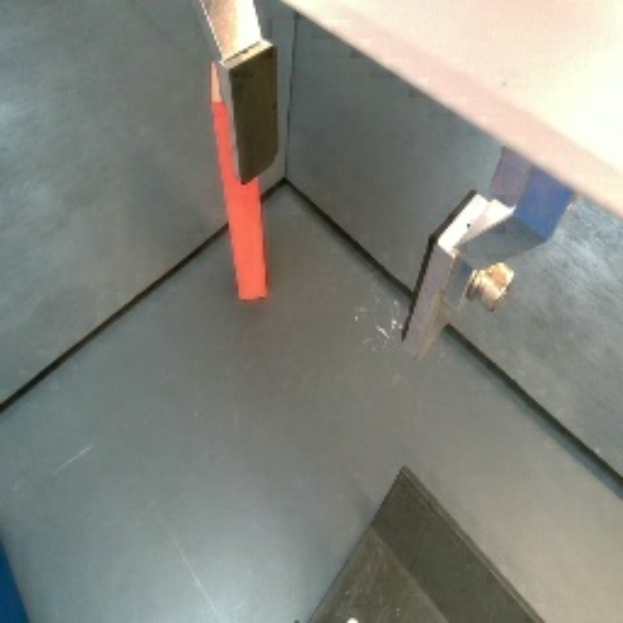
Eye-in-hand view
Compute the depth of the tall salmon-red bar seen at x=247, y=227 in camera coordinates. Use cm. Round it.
around 31 cm
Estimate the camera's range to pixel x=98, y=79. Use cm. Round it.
around 33 cm
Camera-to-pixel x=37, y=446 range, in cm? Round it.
around 29 cm
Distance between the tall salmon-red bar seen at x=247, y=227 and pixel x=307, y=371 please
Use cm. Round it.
around 10 cm
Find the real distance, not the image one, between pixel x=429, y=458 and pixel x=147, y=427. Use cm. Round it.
around 22 cm
